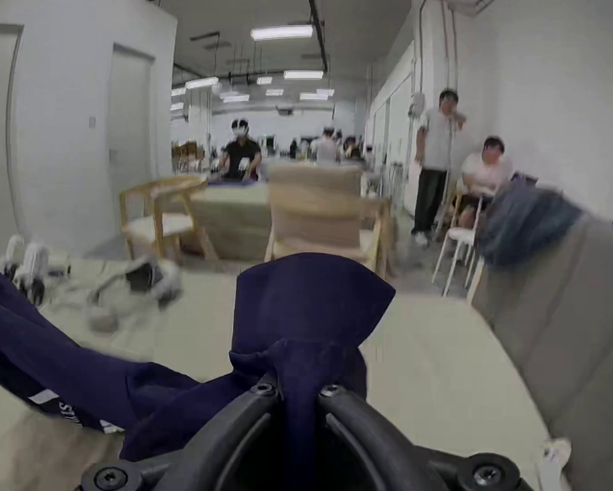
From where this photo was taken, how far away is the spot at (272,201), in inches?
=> It's roughly 41.9 in from the lens.
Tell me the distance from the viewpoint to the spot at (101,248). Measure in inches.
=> Approximately 84.6 in.
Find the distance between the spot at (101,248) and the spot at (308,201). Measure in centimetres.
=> They're about 247.7 cm apart.
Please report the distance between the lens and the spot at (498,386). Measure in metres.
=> 0.380 m, roughly.
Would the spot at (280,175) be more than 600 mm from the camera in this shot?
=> yep
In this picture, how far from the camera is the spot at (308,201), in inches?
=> Its depth is about 37.9 in.
